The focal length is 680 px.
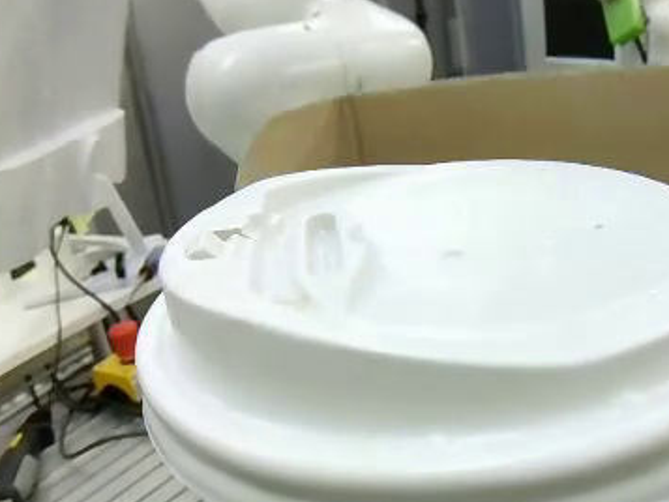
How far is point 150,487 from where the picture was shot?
2.113 feet

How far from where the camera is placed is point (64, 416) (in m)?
0.795

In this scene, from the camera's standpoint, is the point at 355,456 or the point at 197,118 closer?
the point at 355,456

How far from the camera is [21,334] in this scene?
0.829m

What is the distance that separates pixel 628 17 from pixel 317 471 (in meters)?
0.337

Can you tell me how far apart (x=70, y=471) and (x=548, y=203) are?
0.722m

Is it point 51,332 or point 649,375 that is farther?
point 51,332

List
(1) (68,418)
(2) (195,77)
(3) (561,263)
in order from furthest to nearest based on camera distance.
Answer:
(1) (68,418) → (2) (195,77) → (3) (561,263)

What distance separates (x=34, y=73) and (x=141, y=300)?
338 millimetres

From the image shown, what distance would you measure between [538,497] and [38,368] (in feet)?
2.941

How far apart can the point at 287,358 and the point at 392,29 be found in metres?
0.619

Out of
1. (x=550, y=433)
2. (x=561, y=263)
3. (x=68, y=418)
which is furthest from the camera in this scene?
(x=68, y=418)

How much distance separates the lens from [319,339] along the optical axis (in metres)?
0.066

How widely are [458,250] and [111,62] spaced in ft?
3.793

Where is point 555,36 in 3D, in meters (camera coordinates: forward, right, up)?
(2.779, 0.930, 0.959)

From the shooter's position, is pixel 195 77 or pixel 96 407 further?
pixel 96 407

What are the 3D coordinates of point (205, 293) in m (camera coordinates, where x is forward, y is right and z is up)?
(0.079, -0.015, -0.005)

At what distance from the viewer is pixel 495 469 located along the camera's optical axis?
0.058m

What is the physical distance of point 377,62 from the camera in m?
0.628

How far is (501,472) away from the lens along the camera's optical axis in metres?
0.058

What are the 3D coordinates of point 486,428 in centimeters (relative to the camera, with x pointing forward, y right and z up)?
(6.1, 1.4, -1.7)

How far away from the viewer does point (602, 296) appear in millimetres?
70

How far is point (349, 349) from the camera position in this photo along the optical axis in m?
0.065
